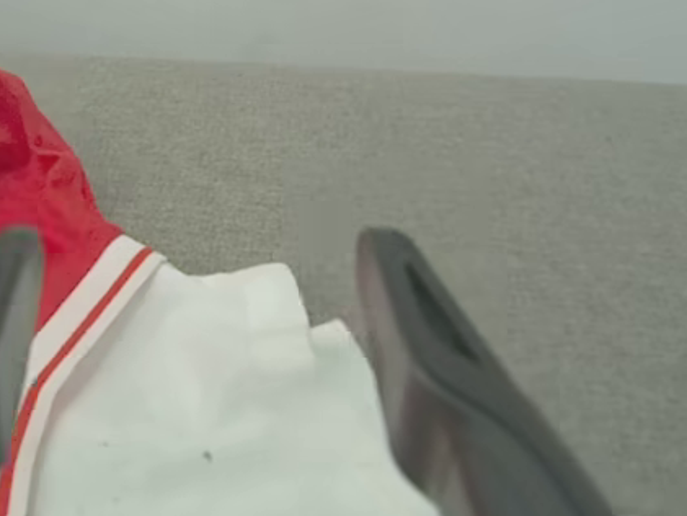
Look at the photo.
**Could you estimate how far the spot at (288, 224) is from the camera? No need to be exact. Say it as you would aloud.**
Twenty-nine centimetres.

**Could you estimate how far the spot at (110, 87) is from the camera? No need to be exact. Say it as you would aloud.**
Thirty-six centimetres.

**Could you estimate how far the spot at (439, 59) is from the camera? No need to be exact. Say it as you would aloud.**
Sixty centimetres.

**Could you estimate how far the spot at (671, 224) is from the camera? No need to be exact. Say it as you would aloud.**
Thirty-two centimetres.

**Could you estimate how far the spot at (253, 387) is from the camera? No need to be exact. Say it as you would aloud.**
Twenty-two centimetres.

